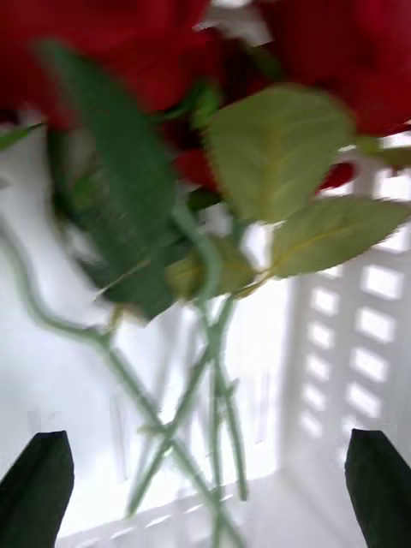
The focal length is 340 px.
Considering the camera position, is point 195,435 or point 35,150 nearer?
point 35,150

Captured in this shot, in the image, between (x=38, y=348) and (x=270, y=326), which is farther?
(x=270, y=326)

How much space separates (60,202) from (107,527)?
22.1 centimetres

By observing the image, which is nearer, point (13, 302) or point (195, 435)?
point (13, 302)

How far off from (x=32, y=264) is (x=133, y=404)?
113 mm

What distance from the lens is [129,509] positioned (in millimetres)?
245

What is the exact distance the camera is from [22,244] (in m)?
0.181

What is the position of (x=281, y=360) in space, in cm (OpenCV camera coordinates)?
(6.0, 6.4, 25.0)

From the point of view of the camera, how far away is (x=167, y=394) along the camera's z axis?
0.757 ft

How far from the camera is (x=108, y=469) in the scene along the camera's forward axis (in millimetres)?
236

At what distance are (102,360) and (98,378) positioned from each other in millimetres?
13

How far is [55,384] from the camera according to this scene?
208mm

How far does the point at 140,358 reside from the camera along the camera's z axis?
8.53 inches

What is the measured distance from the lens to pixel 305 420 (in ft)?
0.821

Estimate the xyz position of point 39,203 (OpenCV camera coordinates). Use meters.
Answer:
(-0.084, -0.038, 0.175)

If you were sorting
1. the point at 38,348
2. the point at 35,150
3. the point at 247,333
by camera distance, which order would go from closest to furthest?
1. the point at 35,150
2. the point at 38,348
3. the point at 247,333

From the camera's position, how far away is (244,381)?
24.6cm

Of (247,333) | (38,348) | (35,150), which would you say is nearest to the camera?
(35,150)

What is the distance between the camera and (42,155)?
0.168 meters

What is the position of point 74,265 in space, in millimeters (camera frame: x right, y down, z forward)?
(-71, -5, 190)

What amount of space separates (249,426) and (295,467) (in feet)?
0.169

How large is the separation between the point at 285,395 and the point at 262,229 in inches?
5.20

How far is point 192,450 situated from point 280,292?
13.4 cm
